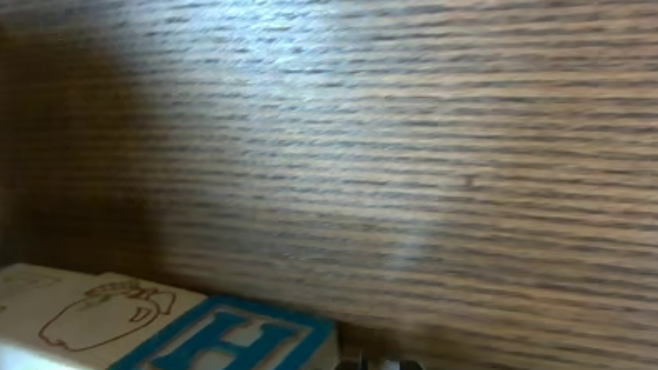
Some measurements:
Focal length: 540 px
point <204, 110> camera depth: 10 cm
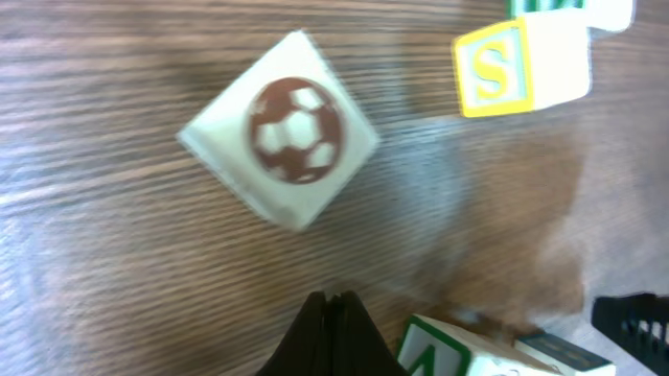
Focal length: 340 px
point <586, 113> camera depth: 18 cm
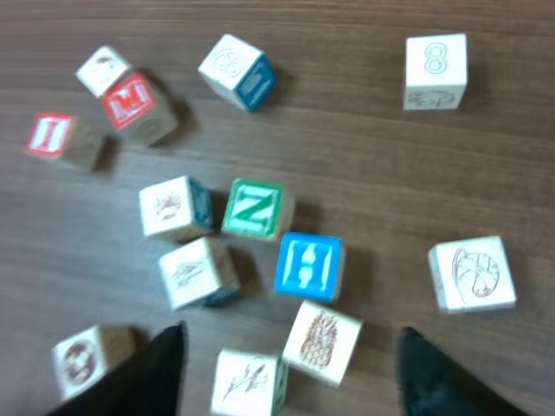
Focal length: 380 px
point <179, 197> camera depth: 22 cm
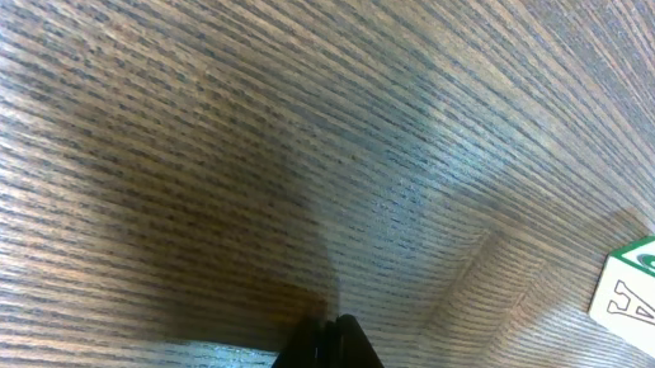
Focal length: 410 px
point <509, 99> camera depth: 10 cm
